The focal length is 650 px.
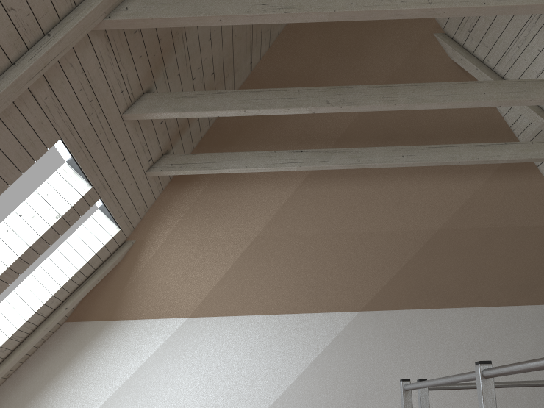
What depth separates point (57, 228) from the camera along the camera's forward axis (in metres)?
2.77

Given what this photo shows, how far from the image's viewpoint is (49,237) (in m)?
2.76

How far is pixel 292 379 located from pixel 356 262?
766mm

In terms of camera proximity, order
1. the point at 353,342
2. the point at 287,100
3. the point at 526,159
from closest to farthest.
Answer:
the point at 287,100 → the point at 526,159 → the point at 353,342

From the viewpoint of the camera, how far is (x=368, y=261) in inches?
145

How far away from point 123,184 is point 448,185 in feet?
5.66

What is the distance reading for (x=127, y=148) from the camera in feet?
9.15

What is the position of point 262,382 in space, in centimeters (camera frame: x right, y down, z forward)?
(-5, 102, 362)

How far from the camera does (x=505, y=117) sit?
136 inches

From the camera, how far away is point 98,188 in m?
2.83

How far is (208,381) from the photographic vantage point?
3.60 meters

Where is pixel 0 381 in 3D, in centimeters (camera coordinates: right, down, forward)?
(-154, 99, 349)

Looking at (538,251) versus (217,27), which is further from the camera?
(538,251)

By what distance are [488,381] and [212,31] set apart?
1.77 metres

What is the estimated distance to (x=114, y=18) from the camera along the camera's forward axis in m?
1.98

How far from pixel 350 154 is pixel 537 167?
110 centimetres

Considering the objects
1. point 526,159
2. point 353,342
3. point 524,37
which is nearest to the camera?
point 524,37

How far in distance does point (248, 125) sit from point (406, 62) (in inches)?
32.7

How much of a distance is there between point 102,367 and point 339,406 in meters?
1.38

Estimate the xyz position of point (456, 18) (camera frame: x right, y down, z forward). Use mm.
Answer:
(848, -842, 3200)

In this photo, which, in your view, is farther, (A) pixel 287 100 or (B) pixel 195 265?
(B) pixel 195 265

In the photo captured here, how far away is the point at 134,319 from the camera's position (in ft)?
12.1

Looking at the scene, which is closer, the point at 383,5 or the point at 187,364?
the point at 383,5
